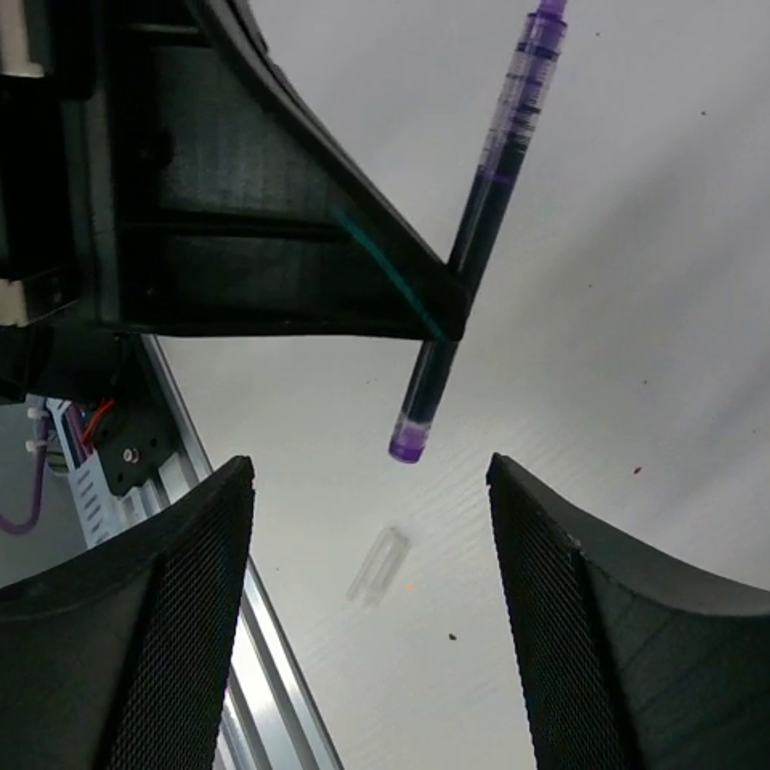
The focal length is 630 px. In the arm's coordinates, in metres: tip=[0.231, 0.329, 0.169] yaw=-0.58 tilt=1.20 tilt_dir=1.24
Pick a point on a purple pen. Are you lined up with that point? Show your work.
Purple pen: pixel (536, 55)
Where the gripper would land if lowered vertically: (562, 511)
Offset right in the image ≈ 0.052 m, after correcting for the viewing angle (in raw pixels, the point is left of the landing spot)
Offset up in the image ≈ 0.082 m
Image right, in the arm's axes = (cos(yaw), sin(yaw)) = (cos(-0.58), sin(-0.58)) = (0.836, -0.548)
Image up, in the arm's axes = (-sin(yaw), cos(yaw)) = (0.548, 0.836)
Move = offset right · image right + offset up · image up = 0.052 · (0.836, -0.548) + 0.082 · (0.548, 0.836) = (0.088, 0.040) m
Target = tip + move = (0.231, 0.329) + (0.088, 0.040) = (0.319, 0.369) m
Length of the move = √(0.088² + 0.040²) = 0.097 m
Lined up (within 0.02 m)? 0.097 ≥ 0.02, so no
